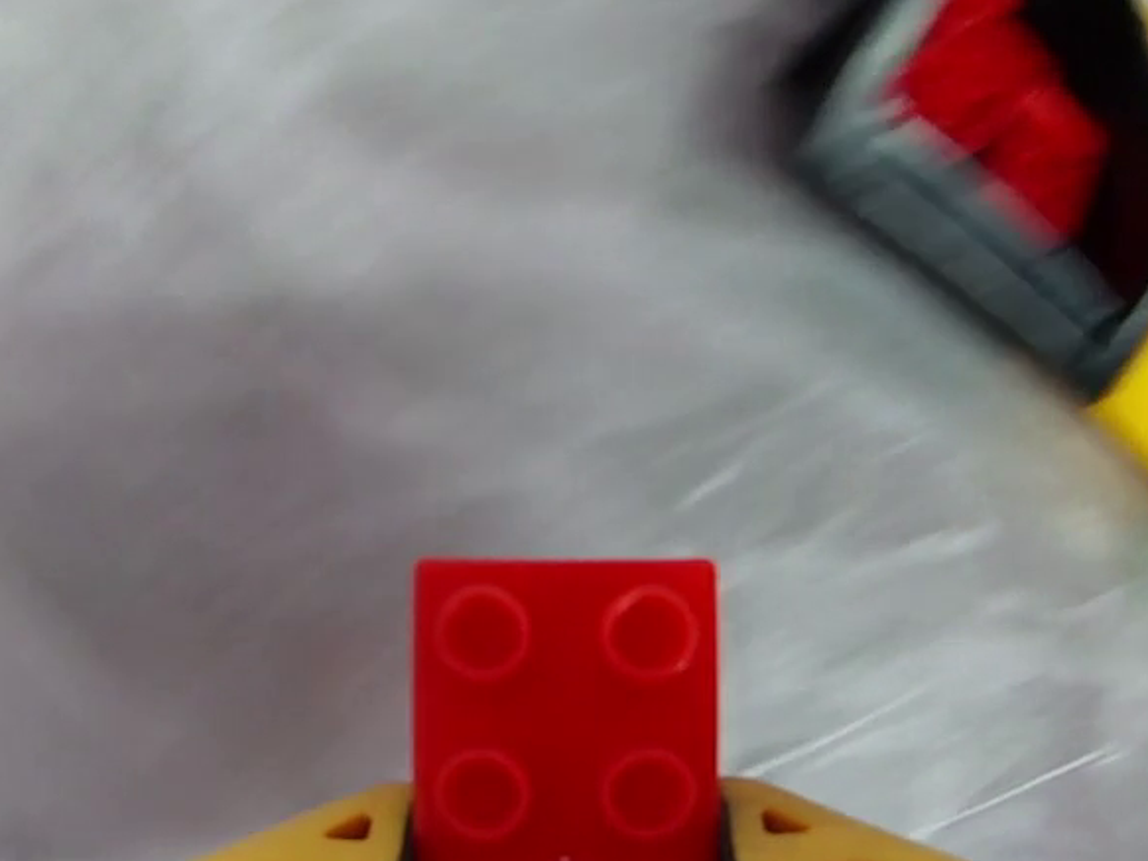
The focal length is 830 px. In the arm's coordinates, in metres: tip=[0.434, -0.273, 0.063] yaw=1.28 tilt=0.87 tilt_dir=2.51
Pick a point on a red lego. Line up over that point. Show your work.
Red lego: at (564, 824)
Spot straight below the gripper: (593, 814)
Gap right in the picture ≈ -0.010 m
Gap up in the picture ≈ 0.001 m
Picture right, in the arm's axes = (cos(yaw), sin(yaw)) = (cos(1.28), sin(1.28)) = (0.287, 0.958)
Picture up, in the arm's axes = (-sin(yaw), cos(yaw)) = (-0.958, 0.287)
Move = gap right · picture right + gap up · picture up = -0.010 · (0.287, 0.958) + 0.001 · (-0.958, 0.287) = (-0.004, -0.009) m
Target = tip + move = (0.434, -0.273) + (-0.004, -0.009) = (0.430, -0.282) m
Distance to move = √((-0.004)² + (-0.009)²) = 0.010 m
Lined up to begin with (within 0.02 m)? 0.010 < 0.02, so yes
